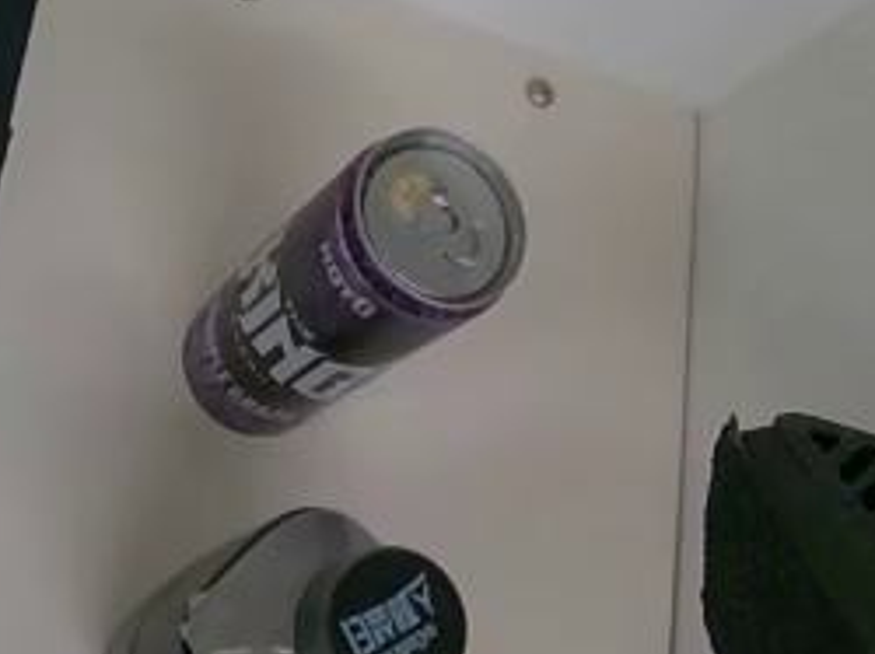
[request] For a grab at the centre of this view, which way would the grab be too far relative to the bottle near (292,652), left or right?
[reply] right
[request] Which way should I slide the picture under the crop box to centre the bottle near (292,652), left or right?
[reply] right
